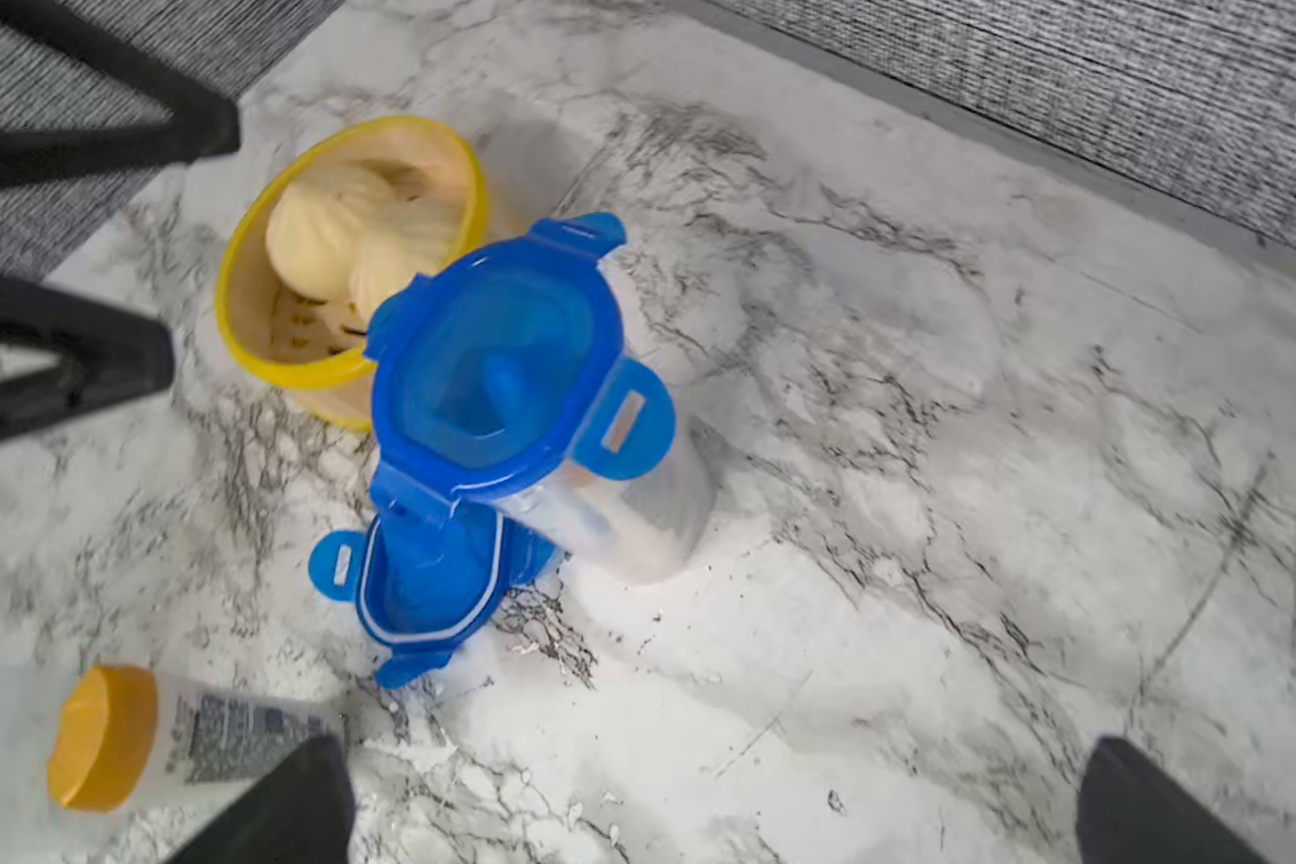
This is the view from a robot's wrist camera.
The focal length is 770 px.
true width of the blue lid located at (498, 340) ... 0.078 m.
